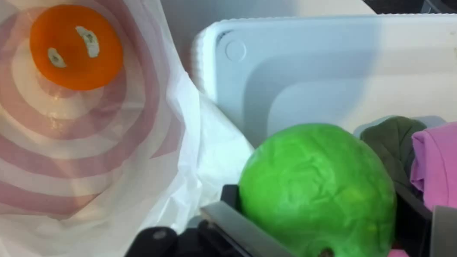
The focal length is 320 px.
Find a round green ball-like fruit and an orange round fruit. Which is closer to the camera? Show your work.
Round green ball-like fruit: pixel (316, 190), depth ≈ 12.1 cm
Orange round fruit: pixel (75, 41), depth ≈ 28.8 cm
Comparison: 12.1 < 28.8
Closer: round green ball-like fruit
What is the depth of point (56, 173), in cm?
35.1
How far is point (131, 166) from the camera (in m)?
0.361
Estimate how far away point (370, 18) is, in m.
0.232
